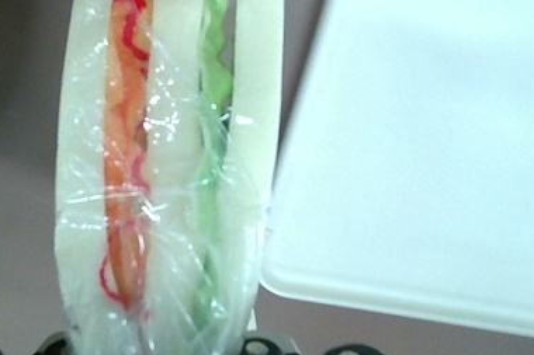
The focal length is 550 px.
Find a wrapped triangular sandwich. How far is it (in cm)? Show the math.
Position in the image: (166, 209)
Edges: (56, 192), (266, 205)
Apparent span = sqrt((266 - 56)**2 + (205 - 192)**2) = 210 px
Actual span ~ 4.1 cm
Distance = focal length * actual span / apparent span = 550 * 4.1 / 210 = 10.7 cm
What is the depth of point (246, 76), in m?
0.12
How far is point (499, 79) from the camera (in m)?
0.33
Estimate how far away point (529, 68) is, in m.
0.33
